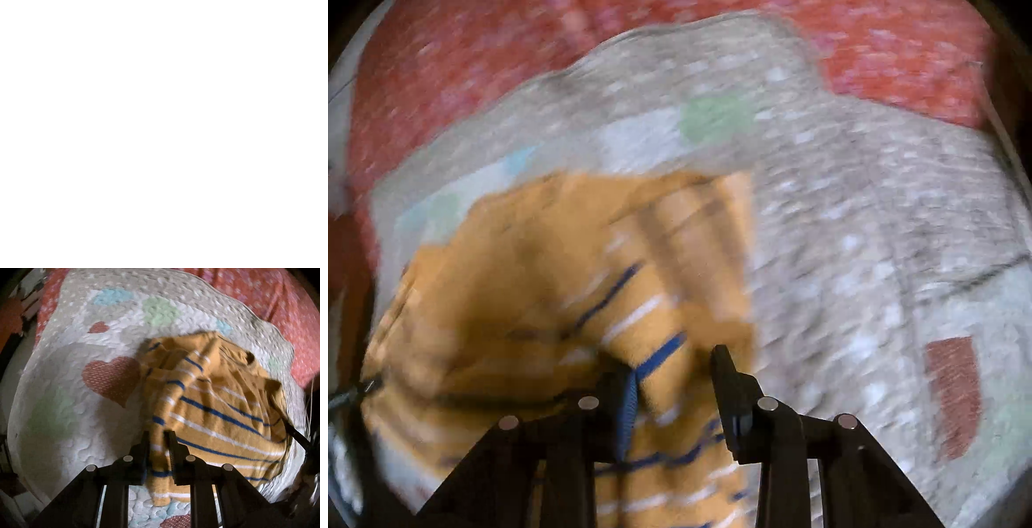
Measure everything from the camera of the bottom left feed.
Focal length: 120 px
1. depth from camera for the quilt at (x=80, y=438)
0.125m
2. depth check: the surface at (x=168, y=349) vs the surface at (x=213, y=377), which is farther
the surface at (x=168, y=349)
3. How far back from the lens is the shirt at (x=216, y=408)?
0.132m
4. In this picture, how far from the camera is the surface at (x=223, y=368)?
0.176m
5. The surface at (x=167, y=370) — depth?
0.153m
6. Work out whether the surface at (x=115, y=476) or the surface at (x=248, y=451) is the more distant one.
the surface at (x=248, y=451)
